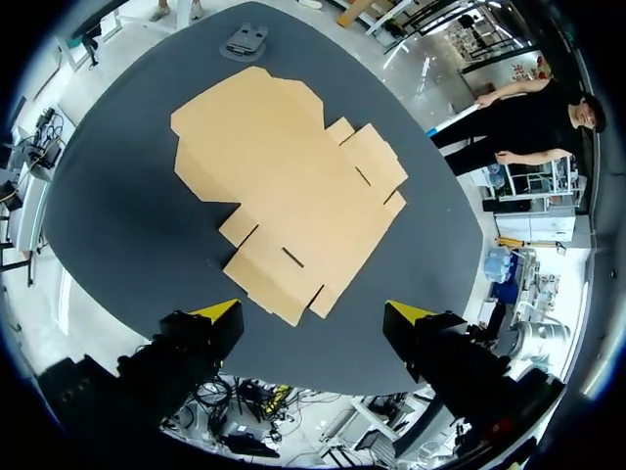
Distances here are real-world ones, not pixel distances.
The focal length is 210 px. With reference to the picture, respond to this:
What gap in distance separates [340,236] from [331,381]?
0.967ft

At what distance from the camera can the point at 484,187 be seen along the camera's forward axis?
8.505 ft

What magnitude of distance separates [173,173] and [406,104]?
6.817 ft

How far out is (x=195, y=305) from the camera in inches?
9.29

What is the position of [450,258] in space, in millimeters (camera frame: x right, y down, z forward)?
(402, 83, 514)

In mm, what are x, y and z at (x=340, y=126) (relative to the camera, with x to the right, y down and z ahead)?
(46, -182, 331)

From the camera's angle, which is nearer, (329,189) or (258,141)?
(258,141)

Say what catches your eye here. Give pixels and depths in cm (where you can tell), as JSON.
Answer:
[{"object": "box", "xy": [289, 187], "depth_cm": 29.7}, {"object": "grey metal phone stand", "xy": [245, 41]}]

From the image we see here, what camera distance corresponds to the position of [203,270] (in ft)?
0.800

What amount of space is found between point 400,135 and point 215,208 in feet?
1.364

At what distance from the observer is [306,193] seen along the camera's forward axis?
0.309m

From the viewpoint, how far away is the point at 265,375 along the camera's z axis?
27.8 cm

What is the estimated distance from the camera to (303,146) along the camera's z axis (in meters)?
0.307

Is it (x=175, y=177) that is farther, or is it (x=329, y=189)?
(x=329, y=189)

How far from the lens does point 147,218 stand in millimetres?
207

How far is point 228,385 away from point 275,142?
1.164 meters

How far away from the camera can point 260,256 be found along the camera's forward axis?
0.278 metres
